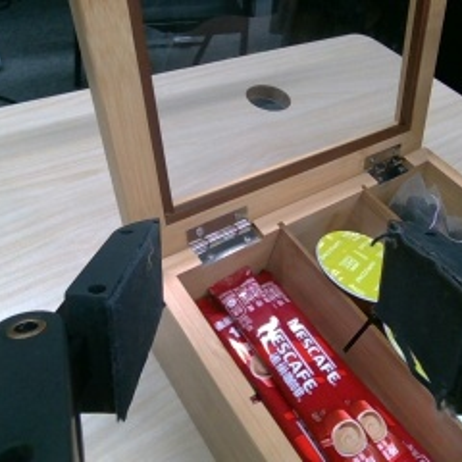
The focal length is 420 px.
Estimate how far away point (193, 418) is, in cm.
22.7
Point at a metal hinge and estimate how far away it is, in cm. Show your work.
Pixel: (228, 233)
Opposite edges: (215, 218), (231, 253)
Size in pixels = √((231 - 215)² + (253 - 218)²) = 38 px
Real size ≈ 2.0 cm
Distance from the camera = focal length × real size / size in pixels = 420 × 2.0 / 38 = 22.1 cm
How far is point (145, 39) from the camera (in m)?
0.16
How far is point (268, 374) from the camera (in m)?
0.20
